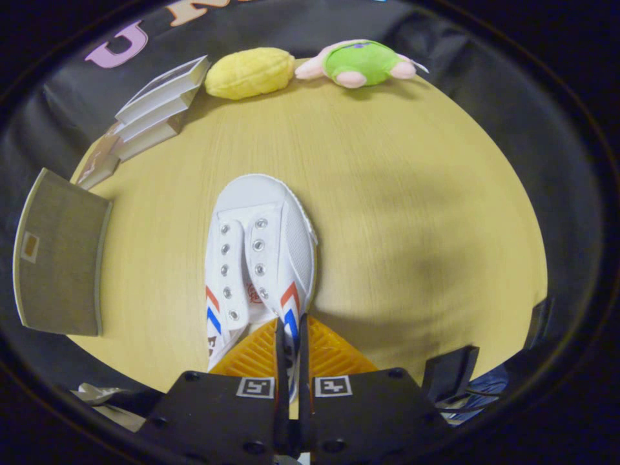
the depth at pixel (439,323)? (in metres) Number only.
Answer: 0.161
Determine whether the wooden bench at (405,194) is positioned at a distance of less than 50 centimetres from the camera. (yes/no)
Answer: Yes
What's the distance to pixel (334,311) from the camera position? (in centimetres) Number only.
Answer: 17.9
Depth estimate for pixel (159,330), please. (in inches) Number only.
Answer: 7.3
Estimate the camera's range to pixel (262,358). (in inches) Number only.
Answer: 3.5
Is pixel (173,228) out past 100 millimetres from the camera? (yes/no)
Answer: Yes
